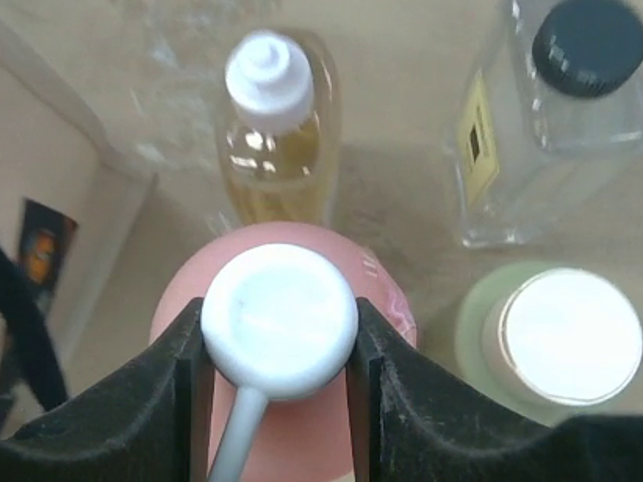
Give me the width of the wide white cap seen at (269, 75), please.
approximately 3.0 centimeters
the depth at the yellowish bottle seen at (280, 115)?
approximately 21.5 centimeters
